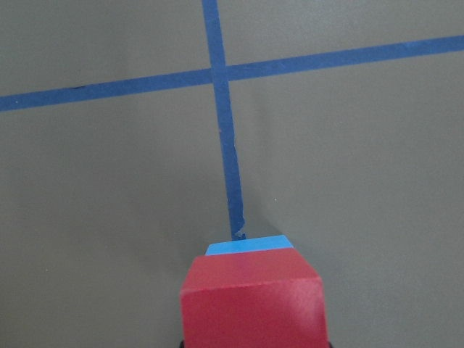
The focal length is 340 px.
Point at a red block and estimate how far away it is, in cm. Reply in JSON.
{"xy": [255, 299], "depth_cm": 12.5}
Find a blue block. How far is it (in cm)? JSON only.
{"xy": [276, 242], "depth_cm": 19.0}
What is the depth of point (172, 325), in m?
0.220
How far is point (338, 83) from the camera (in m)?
0.215
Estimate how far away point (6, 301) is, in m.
0.223
